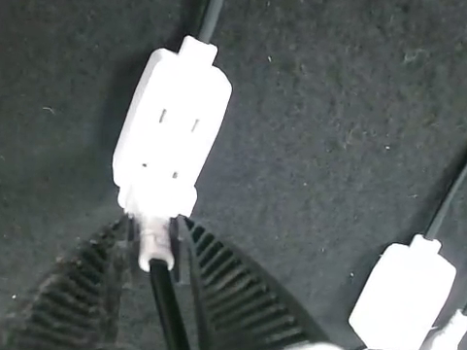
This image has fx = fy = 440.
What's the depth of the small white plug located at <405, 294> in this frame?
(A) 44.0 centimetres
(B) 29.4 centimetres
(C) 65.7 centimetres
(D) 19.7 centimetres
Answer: (D) 19.7 centimetres
